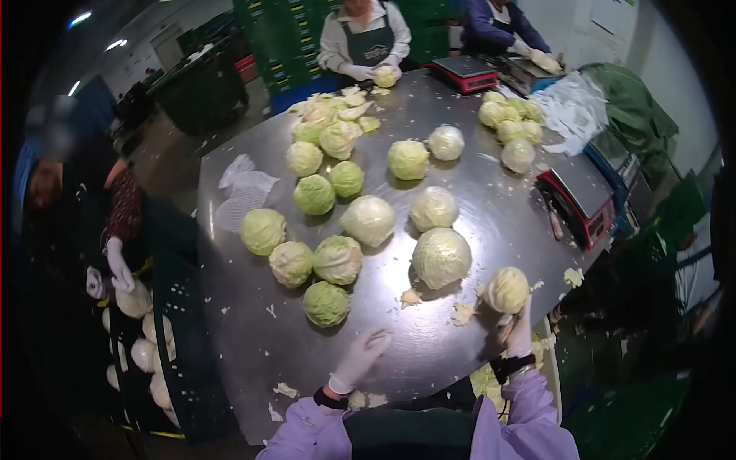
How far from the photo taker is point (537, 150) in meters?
0.79

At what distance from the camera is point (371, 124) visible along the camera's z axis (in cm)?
88.5

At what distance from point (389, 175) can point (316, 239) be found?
31.4cm

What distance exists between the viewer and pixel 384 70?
3.031 feet

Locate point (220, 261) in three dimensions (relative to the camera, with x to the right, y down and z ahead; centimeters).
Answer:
(-51.6, 12.0, 68.7)

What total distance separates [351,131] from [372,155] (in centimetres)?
11.0

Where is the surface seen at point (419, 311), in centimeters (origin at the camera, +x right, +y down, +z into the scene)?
(12.3, 21.5, 56.1)

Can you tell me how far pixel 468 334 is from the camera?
20.36 inches

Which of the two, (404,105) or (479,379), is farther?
(404,105)

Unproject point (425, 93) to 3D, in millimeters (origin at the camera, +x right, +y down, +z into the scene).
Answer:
(267, -647, 992)

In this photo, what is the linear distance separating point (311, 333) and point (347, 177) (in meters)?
0.45

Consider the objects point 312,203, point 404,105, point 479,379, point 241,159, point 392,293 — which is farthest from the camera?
point 404,105

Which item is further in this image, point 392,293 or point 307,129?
point 307,129

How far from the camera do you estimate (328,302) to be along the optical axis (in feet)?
1.65

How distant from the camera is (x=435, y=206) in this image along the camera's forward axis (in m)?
0.56

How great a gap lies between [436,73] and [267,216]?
1.08 metres

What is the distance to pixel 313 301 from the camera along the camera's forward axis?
1.652 feet

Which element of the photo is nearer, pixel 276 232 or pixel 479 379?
pixel 276 232

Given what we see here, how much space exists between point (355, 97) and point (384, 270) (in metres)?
0.80

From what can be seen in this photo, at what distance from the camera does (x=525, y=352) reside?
14.25 inches

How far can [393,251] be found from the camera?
0.66 metres

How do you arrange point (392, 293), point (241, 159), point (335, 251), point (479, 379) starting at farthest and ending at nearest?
point (241, 159)
point (479, 379)
point (392, 293)
point (335, 251)

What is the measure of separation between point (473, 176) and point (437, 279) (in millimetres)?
416
